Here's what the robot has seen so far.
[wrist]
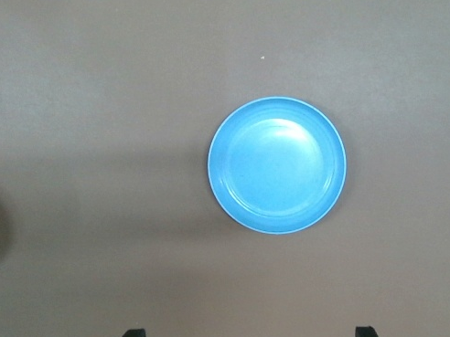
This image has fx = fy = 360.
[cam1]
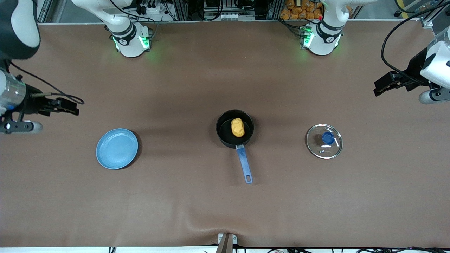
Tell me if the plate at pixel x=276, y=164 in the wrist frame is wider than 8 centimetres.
yes
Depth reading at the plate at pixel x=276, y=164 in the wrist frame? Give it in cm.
51.7
